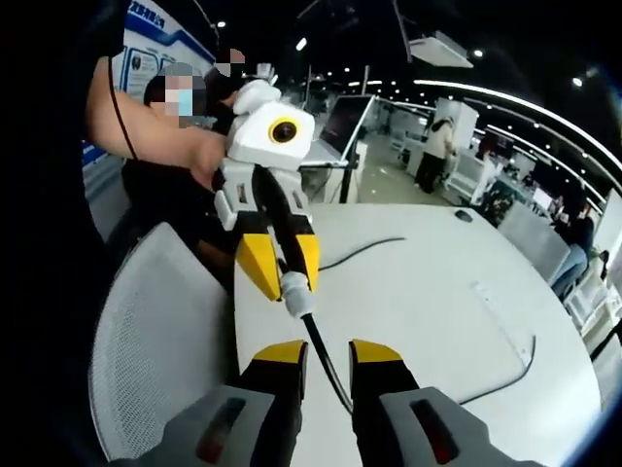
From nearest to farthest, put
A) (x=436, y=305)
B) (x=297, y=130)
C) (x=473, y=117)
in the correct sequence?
1. (x=297, y=130)
2. (x=436, y=305)
3. (x=473, y=117)

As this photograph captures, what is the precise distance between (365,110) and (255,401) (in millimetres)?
650

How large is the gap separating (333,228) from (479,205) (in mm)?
2652

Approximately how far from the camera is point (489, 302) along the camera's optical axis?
406 millimetres

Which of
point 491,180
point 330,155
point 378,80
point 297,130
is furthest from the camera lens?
point 378,80

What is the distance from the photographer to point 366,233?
0.58 meters

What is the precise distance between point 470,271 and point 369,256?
338 millimetres

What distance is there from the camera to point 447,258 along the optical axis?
1.763 ft

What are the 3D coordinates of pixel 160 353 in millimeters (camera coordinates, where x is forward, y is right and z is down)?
(184, -216, 151)

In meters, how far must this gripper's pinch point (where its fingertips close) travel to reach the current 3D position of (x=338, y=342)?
0.21

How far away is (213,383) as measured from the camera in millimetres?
230

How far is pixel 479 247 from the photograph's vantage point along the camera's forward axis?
24.58 inches

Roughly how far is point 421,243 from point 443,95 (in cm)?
568.4

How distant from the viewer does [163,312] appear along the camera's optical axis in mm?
226

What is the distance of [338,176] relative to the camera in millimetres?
1984

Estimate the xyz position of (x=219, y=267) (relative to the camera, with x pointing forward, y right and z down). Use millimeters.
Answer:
(626, -338, 82)

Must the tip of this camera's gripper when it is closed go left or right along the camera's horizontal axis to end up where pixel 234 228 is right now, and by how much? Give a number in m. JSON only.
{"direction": "left", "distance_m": 0.067}

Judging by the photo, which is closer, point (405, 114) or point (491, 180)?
point (491, 180)

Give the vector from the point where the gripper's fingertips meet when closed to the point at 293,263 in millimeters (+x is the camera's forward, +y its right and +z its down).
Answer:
(26, -24, -46)

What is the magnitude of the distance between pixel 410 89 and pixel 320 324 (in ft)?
20.16

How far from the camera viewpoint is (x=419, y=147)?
11.166 feet

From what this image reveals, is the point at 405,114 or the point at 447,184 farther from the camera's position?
the point at 405,114

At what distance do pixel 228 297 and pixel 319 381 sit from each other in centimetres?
24.9

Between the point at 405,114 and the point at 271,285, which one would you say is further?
the point at 405,114

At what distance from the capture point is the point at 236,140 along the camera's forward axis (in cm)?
15.1

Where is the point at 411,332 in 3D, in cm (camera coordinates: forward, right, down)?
(33.6, 17.2, 17.0)

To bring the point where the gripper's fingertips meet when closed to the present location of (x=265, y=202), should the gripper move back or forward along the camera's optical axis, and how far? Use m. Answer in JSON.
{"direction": "forward", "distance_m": 0.057}
